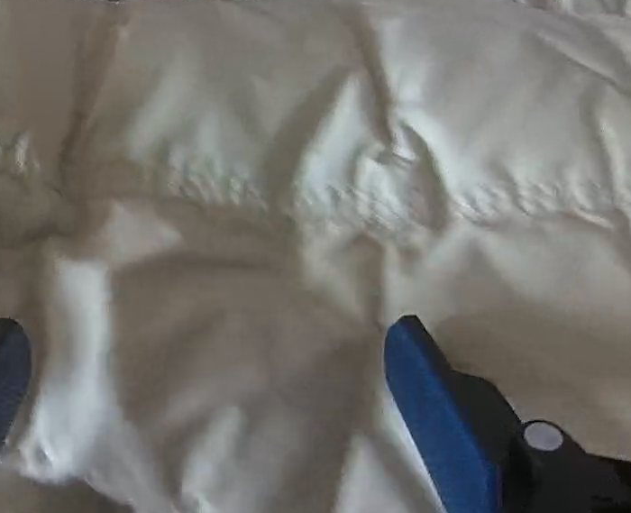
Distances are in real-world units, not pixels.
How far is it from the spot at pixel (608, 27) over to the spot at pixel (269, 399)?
177 mm
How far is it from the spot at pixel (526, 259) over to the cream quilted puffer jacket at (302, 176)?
64 mm
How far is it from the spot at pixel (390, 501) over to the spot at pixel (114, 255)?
90 mm
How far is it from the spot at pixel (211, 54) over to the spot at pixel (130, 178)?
46 mm
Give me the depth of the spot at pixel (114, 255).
132 mm
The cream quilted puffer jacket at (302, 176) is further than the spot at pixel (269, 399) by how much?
26 mm
